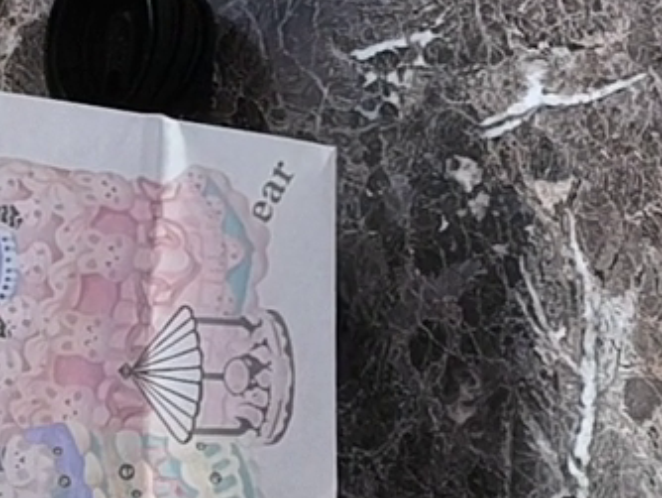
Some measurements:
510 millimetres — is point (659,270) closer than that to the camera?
Yep
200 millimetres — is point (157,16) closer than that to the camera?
Nope
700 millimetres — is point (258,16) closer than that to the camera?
Yep
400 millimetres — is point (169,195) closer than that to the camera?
Yep
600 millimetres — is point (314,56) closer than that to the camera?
Yep
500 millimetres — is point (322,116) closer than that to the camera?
Yep
